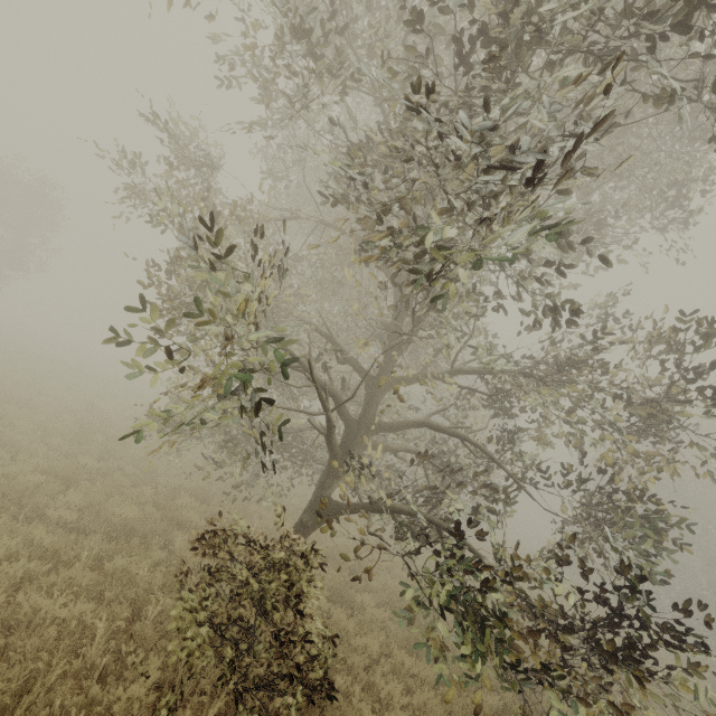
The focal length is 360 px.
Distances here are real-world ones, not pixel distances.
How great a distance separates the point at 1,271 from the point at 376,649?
30.6m

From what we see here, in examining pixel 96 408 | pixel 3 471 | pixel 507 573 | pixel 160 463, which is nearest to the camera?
pixel 507 573

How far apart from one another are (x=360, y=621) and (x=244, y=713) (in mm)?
4580

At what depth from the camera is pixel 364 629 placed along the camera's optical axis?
26.9ft

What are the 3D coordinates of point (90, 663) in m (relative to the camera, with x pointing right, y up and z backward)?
(-3.53, -4.03, -4.71)

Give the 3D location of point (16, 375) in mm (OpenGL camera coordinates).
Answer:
(-15991, -811, -16750)

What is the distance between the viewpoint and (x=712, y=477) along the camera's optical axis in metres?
5.39

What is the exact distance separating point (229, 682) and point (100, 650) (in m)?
2.50

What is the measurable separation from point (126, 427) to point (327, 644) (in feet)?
51.3

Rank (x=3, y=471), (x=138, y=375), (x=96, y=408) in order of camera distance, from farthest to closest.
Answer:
(x=96, y=408), (x=3, y=471), (x=138, y=375)

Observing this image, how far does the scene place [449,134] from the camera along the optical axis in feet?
8.03

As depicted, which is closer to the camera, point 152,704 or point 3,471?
point 152,704

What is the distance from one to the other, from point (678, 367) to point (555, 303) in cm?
260

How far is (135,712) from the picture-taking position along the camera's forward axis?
4082mm

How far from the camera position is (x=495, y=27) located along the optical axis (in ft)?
9.48

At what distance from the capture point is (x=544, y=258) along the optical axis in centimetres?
663

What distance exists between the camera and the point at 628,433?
6523 millimetres

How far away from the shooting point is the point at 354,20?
6379 millimetres

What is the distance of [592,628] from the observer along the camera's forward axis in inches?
191

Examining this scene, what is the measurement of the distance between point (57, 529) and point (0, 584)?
3.00m

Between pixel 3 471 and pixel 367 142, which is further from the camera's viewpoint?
pixel 3 471

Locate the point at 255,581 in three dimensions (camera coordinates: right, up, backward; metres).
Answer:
(-1.30, -2.83, -4.54)

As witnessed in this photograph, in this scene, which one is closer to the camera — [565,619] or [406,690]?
[565,619]
